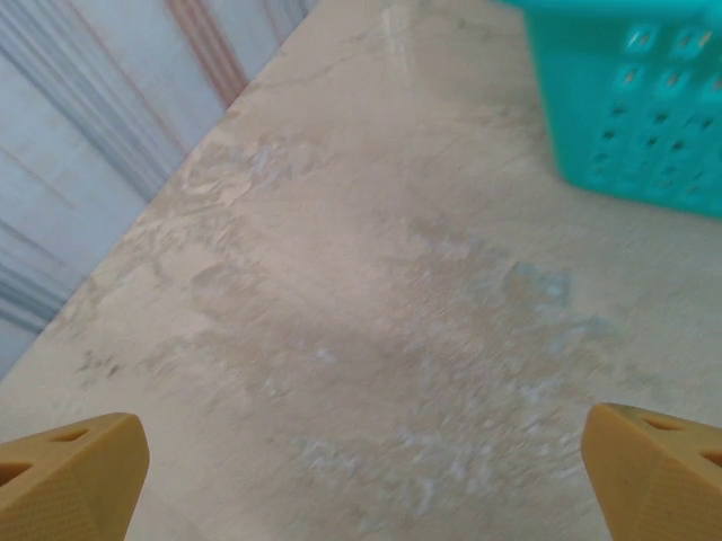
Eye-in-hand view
Operator: Which lies at the greater depth: point (78, 464) or point (436, 21)?
Robot: point (436, 21)
Operator: How far is point (79, 379) away from point (297, 426)? Round it.
Robot: ~11cm
Operator: Roughly how far is point (318, 253) from point (78, 464) in the actual scene? Round it.
Robot: ~14cm
Operator: Estimate the distance from the camera to point (705, 212). Round it.
Robot: ~17cm
Operator: Could you estimate how far point (318, 253) is from the camera? Round it.
Robot: ~21cm
Operator: For point (297, 426) and point (79, 379), whose distance to the camera is larger?
Robot: point (79, 379)
Operator: Point (685, 364): more than 30cm from the lens or not? Answer yes or no.
Robot: no
